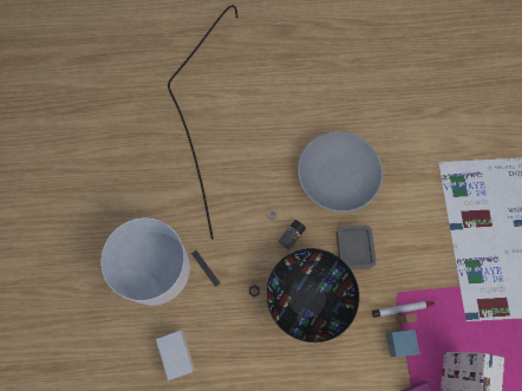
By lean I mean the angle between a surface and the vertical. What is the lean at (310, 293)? 90°
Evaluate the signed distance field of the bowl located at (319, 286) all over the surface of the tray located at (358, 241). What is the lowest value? 2.7 cm
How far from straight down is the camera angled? 16°
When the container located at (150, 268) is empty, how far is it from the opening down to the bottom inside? 10.3 cm
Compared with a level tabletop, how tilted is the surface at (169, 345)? 0°
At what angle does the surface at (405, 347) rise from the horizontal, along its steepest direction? 0°
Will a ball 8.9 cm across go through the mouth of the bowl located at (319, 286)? yes
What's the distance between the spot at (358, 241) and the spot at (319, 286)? 11.0 cm
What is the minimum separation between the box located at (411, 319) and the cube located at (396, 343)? 1.2 cm
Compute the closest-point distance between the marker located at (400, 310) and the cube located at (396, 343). 2.9 cm
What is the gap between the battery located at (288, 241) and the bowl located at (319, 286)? 3.2 cm
